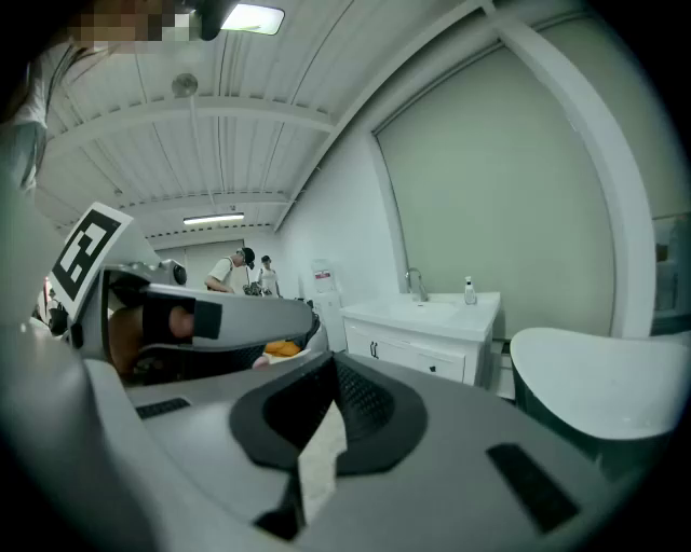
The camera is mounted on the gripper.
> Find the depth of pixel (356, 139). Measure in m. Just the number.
1.483
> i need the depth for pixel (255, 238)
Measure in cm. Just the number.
439.2
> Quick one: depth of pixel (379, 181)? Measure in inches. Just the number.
54.7
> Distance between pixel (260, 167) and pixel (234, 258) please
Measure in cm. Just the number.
152.9
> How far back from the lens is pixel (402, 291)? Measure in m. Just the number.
1.409
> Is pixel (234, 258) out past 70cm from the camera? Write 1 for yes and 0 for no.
1
